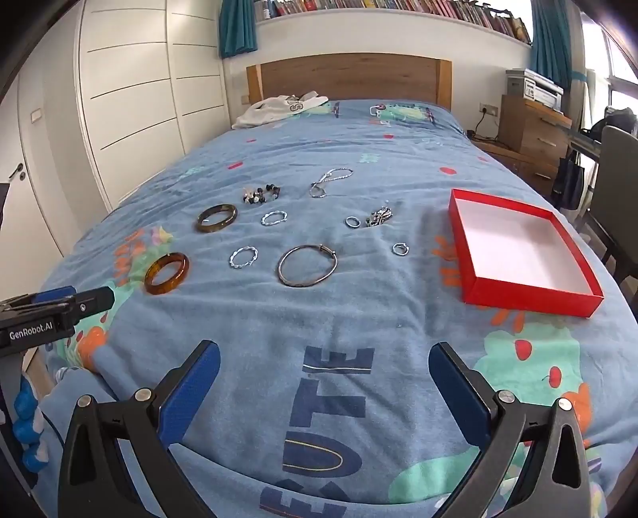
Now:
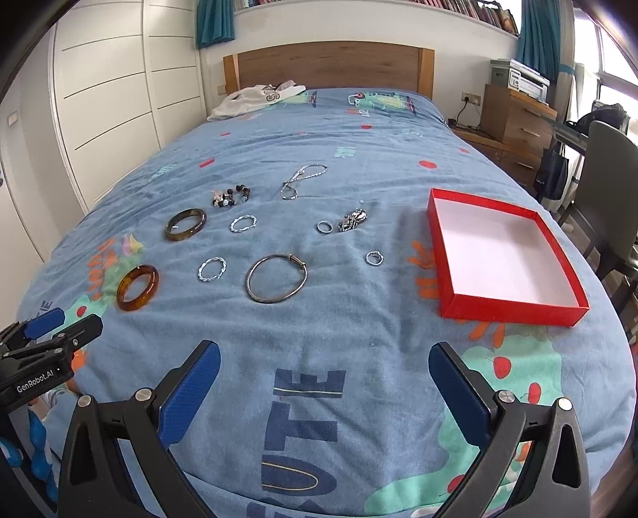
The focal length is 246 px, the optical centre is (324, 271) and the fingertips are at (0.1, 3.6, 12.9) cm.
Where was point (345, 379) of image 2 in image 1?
[374, 356]
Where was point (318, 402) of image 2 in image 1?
[347, 378]
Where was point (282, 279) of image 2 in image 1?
[313, 266]
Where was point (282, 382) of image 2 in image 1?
[311, 360]
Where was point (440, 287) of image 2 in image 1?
[462, 276]
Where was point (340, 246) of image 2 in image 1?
[368, 238]
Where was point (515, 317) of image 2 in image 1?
[534, 305]
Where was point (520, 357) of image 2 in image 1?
[540, 341]
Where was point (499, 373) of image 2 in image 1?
[521, 355]
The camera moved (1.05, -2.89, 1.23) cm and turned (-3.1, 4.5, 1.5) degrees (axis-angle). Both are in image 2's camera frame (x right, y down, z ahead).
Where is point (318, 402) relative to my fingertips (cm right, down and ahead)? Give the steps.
Match in image 1: (347, 378)
Lens distortion: too large to triangulate
Depth by eye ≈ 17.7 cm
Right of the camera ≈ -0.5 cm
Down from the camera ≈ 10.5 cm
Offset = (right, down, depth) − fingertips = (-0.5, 10.5, 17.7) − (0.1, 3.6, 12.9) = (-0.6, 6.9, 4.8) cm
If I closed now, would that point be between the fingertips? no
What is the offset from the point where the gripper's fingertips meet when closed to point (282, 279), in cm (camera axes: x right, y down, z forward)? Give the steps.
Match in image 1: (313, 266)
Lens distortion: small
Corrected for the turn = (313, 266) rotated by (3.1, -4.5, -1.5) degrees = (293, 253)
Disparity in y = 253 − 279 = -26 px
Pixels from centre = 253 − 271 = -18 px
Depth = (focal length × move down − pixels from centre × move ahead) / disparity = (246 × (-2.89) − (-18) × 1.23) / (-26) = (-710.94 − (-22.14)) / (-26) = -688.8 / (-26) = 26.5 cm
Right of the camera = (x − centre x) × depth / focal length = (282 − 324) × 26.5 / 246 = -4.5 cm
Down from the camera = (y − centre y) × depth / focal length = (279 − 271) × 26.5 / 246 = 0.9 cm
Offset = (right, down, depth) − fingertips = (-4.5, 0.9, 26.5) − (0.1, 3.6, 12.9) = (-4.6, -2.7, 13.6) cm
If I closed now, would that point be between the fingertips? no
